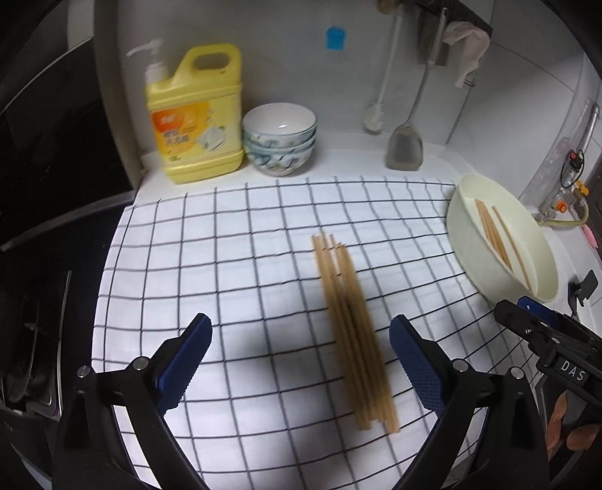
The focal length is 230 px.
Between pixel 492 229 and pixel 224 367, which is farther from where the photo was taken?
pixel 492 229

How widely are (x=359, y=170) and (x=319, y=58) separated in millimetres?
229

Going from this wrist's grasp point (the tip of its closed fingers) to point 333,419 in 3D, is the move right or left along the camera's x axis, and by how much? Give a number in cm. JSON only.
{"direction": "right", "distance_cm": 3.1}

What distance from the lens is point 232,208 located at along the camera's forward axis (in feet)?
1.011

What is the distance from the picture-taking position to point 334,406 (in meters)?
0.183

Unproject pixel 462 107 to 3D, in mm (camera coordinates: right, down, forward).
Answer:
(431, -384, 410)

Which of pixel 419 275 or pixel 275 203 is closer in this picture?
pixel 419 275

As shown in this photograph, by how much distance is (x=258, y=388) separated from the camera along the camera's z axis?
188 mm

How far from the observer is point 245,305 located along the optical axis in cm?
23.9

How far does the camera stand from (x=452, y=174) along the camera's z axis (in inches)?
19.09

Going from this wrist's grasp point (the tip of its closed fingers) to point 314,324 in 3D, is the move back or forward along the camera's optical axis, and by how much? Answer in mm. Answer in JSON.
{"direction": "forward", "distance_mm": 103}

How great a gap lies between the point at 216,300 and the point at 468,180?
474 mm

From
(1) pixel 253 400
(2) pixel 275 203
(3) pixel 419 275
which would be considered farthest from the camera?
(2) pixel 275 203

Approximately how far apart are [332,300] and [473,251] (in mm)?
217

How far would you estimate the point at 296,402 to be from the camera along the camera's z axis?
183 mm

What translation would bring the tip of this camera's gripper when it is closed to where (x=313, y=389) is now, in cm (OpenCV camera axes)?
(1.3, 9.6, 6.2)

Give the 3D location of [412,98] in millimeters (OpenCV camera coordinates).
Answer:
(245, -336, 383)

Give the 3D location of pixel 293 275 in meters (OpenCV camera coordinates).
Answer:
(-0.008, 0.027, 0.265)

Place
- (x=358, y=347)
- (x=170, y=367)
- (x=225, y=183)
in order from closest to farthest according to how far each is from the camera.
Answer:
(x=170, y=367)
(x=358, y=347)
(x=225, y=183)

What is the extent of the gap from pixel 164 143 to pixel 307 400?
0.372 meters

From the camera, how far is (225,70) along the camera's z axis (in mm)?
230

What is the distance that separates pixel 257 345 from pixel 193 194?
0.773 ft

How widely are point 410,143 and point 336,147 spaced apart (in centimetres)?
15.6

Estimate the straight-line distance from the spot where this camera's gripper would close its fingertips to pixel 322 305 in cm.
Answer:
12.1

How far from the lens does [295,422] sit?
171mm

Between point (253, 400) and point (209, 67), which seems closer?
point (253, 400)

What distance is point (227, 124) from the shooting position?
28.8 centimetres
